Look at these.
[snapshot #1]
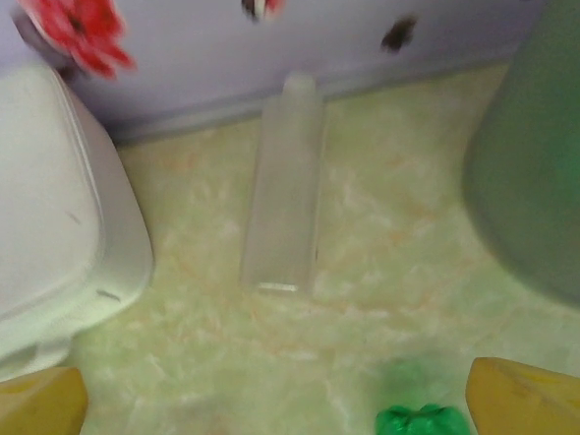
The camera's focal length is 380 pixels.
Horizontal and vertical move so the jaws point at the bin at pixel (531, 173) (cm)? Right by 16.1 cm, then up by 0.6 cm.
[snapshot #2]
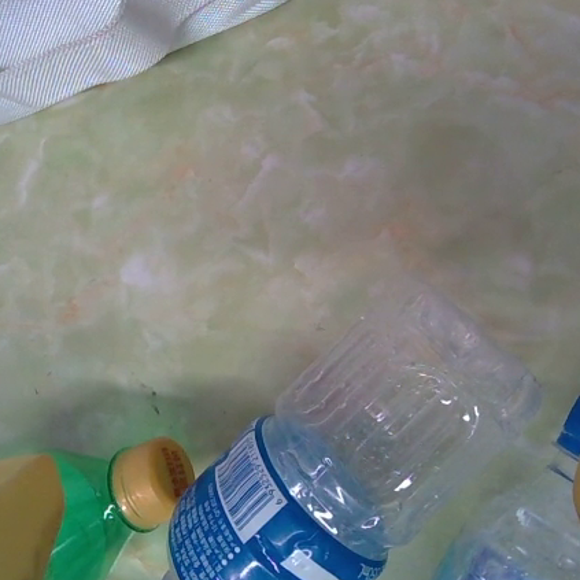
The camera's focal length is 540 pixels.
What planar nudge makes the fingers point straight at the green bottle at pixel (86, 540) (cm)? Left by 8.3 cm, then down by 10.2 cm.
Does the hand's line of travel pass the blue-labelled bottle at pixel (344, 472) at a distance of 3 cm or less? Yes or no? No.
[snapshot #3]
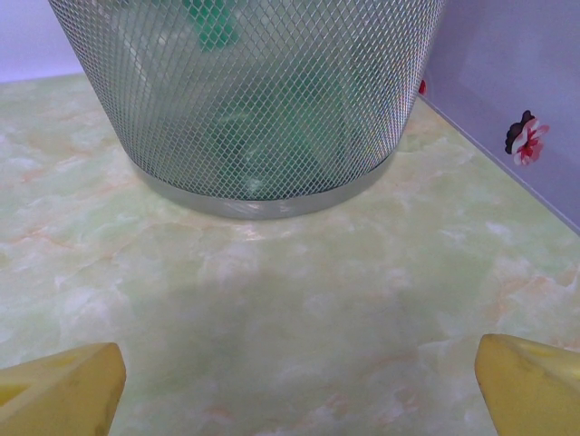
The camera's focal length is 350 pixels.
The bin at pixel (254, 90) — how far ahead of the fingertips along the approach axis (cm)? 9.6 cm.
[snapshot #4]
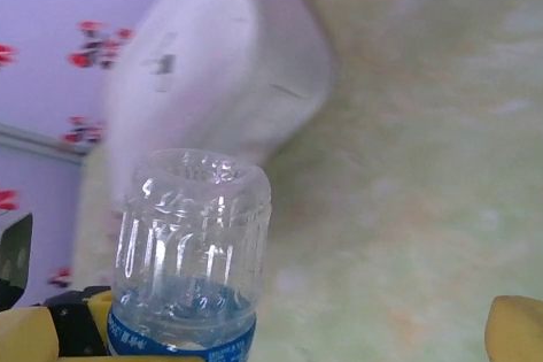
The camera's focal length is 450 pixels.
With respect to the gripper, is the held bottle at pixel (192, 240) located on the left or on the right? Left.
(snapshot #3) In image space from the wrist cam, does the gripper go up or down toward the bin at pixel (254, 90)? Up.
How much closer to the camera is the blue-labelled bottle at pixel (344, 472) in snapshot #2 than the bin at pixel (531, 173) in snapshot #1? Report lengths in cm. 7.5 cm.
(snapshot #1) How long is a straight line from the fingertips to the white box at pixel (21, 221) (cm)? 26.6 cm.
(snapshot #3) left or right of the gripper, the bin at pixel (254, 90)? Left.
